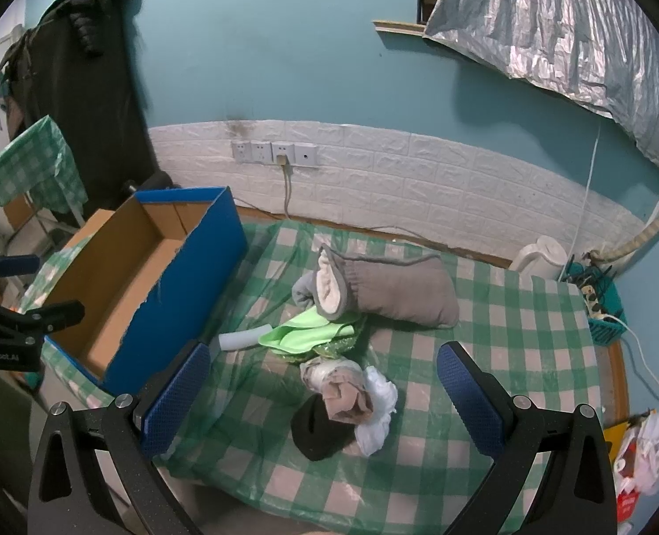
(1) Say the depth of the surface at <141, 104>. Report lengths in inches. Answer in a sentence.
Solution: Looking through the camera, the surface at <141, 104> is about 32.7 inches away.
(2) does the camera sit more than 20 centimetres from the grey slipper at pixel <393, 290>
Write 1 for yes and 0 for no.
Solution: 1
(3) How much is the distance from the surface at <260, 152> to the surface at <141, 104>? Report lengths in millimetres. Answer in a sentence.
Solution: The distance from the surface at <260, 152> to the surface at <141, 104> is 666 millimetres.
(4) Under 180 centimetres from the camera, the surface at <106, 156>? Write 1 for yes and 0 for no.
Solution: 1
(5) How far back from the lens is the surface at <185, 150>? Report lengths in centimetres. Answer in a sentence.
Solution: Looking through the camera, the surface at <185, 150> is about 96.9 centimetres away.
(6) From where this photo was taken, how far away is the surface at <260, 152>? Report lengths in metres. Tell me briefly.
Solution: The surface at <260, 152> sits 0.885 metres from the camera.
